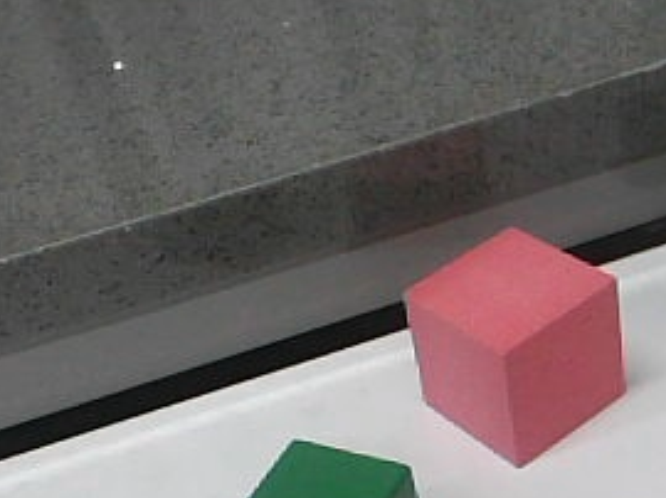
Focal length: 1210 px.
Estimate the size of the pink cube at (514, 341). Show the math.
True size ≈ 9.4 cm
Opposite edges: (429, 404), (607, 275)
Size in the image = √((607 − 429)² + (404 − 275)²) = 220 px
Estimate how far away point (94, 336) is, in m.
0.518
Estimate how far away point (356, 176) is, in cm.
50.5
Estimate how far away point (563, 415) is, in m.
0.482
